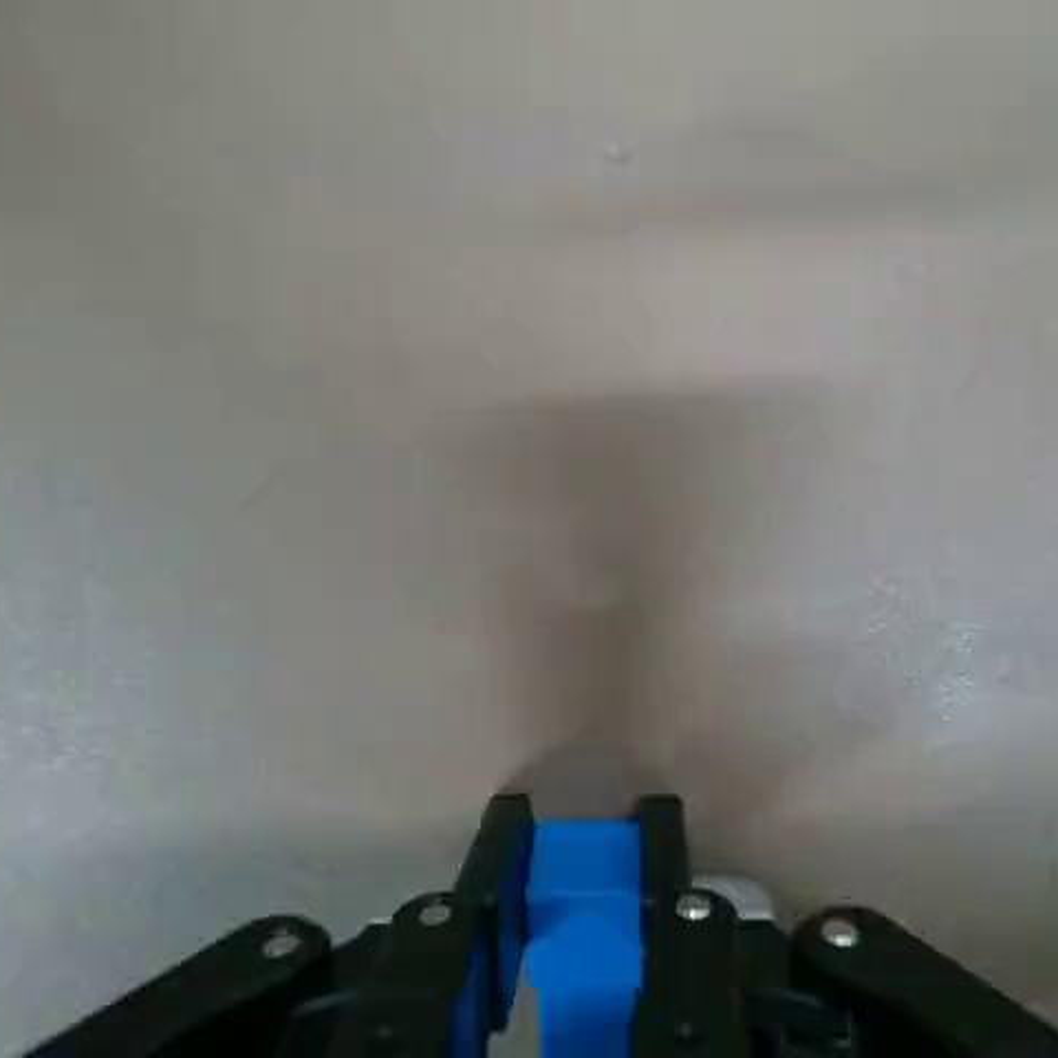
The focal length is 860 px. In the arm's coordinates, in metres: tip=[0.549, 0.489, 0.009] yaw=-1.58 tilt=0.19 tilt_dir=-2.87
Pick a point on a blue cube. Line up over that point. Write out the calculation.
Blue cube: pixel (578, 900)
Where the gripper would land: (595, 831)
Error right in the image ≈ -0.003 m
Error up in the image ≈ 0.006 m (measured parallel to the ground, though from here the point appears below the landing spot)
Image right, in the arm's axes = (cos(yaw), sin(yaw)) = (cos(-1.58), sin(-1.58)) = (-0.009, -1.000)
Image up, in the arm's axes = (-sin(yaw), cos(yaw)) = (1.000, -0.009)
Move = error right · image right + error up · image up = -0.003 · (-0.009, -1.000) + 0.006 · (1.000, -0.009) = (0.006, 0.003) m
Target = tip + move = (0.549, 0.489) + (0.006, 0.003) = (0.555, 0.492) m
Distance to move = √(0.006² + 0.003²) = 0.007 m
Lined up before moving (within 0.02 m)? 0.007 < 0.02, so yes
